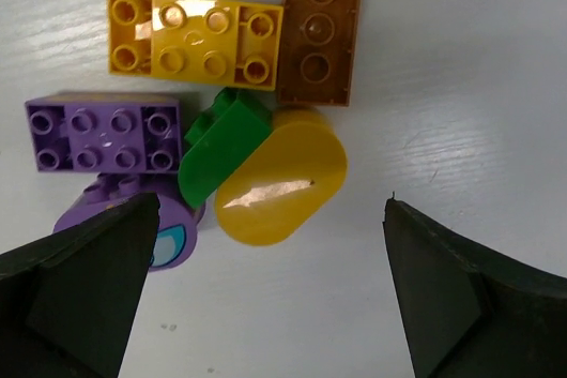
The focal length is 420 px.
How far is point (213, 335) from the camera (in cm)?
24.2
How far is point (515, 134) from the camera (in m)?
0.21
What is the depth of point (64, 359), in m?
0.09
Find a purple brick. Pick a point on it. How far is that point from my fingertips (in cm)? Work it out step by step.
Where the fingertips would meet: pixel (268, 207), depth ≈ 14.9 cm
Purple brick: pixel (85, 132), depth ≈ 17.1 cm
Ahead = object depth - fingertip depth = 17.1 - 14.9 = 2.2 cm
Right of the fingertips ≈ -7.6 cm
Down from the fingertips ≈ -2.8 cm
Distance = sqrt(ahead^2 + right^2 + down^2) = sqrt(2.2^2 + (-7.6)^2 + (-2.8)^2) = 8.4 cm
